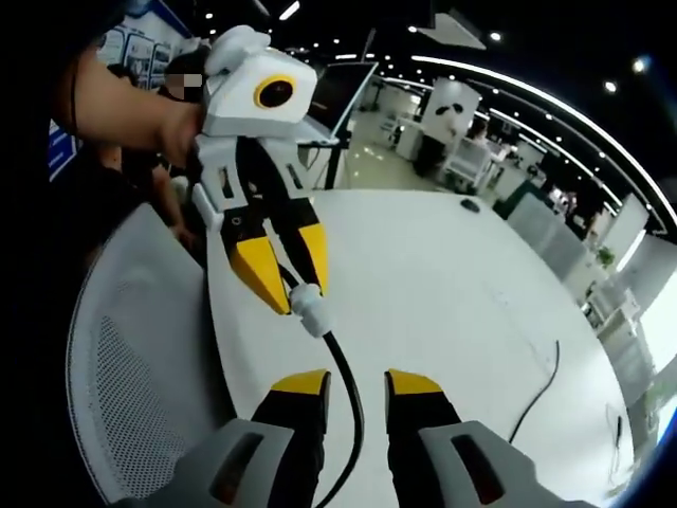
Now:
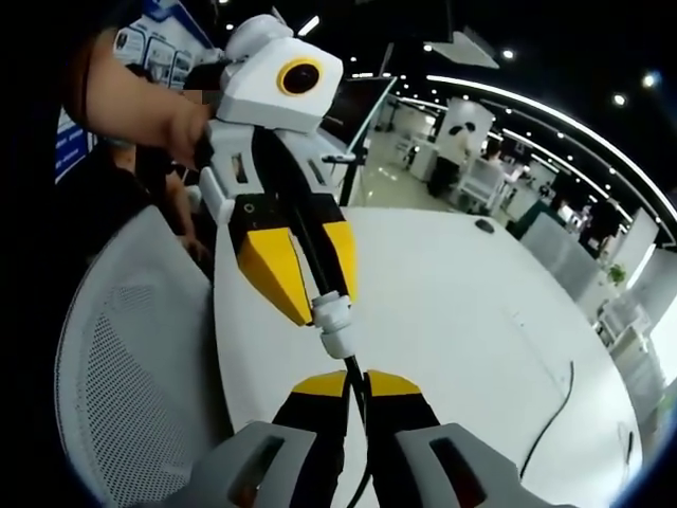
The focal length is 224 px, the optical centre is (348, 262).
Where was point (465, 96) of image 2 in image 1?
[451, 76]
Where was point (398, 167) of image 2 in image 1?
[383, 147]
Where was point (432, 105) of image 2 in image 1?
[417, 84]
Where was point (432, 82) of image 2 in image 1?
[417, 62]
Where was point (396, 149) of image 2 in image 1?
[381, 129]
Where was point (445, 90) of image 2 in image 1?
[431, 70]
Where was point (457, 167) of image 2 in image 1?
[443, 146]
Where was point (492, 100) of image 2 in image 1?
[478, 79]
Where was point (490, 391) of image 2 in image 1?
[475, 365]
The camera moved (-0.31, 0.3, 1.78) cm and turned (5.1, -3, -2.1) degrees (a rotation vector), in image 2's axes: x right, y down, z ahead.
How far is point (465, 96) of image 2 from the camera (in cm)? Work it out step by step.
Same point in image 1: (451, 76)
Lens distortion: too large to triangulate
Depth ≈ 377.7 cm
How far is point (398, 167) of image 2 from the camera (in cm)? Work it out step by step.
Same point in image 1: (383, 147)
Lens distortion: too large to triangulate
Depth ≈ 419.2 cm
